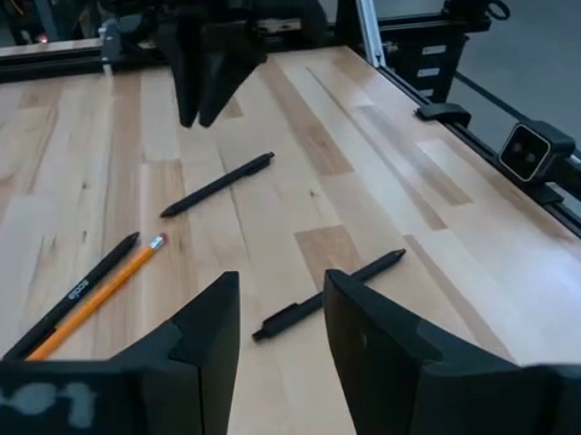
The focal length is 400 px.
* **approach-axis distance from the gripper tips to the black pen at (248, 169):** 0.309 m.
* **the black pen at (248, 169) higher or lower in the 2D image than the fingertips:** Higher.
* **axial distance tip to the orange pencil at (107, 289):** 0.165 m.
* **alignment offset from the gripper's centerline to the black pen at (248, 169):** Left by 0.012 m; down by 0.035 m.
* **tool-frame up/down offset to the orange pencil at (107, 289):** Down by 0.096 m.
